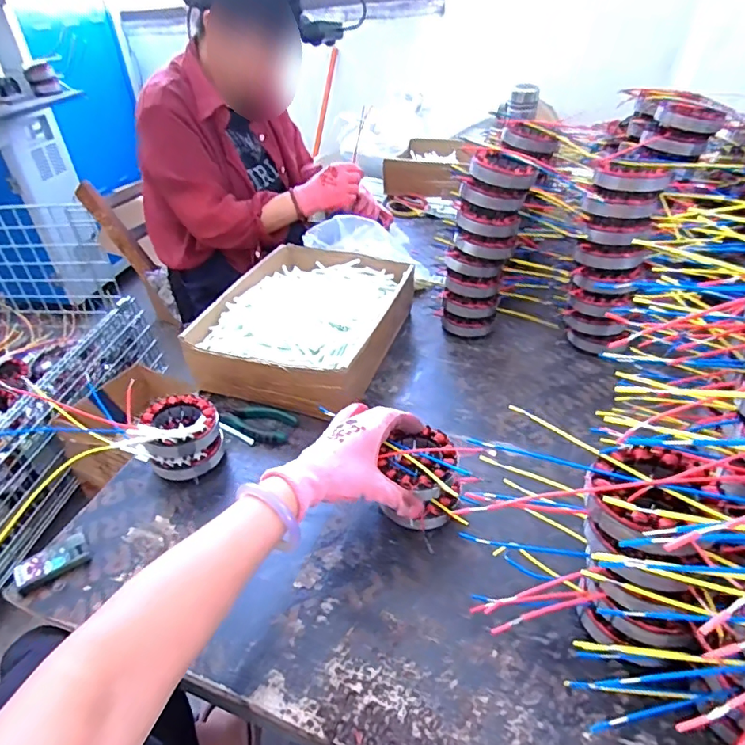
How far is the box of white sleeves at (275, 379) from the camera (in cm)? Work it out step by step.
Edges: (180, 333), (399, 333)
Physical size ≈ 33.3 cm
Apparent size = 399 − 180 = 219 px
Focal length ≈ 510 px
Distance from the camera = focal length × physical size / apparent size = 510 × 33.3 / 219 = 77.5 cm
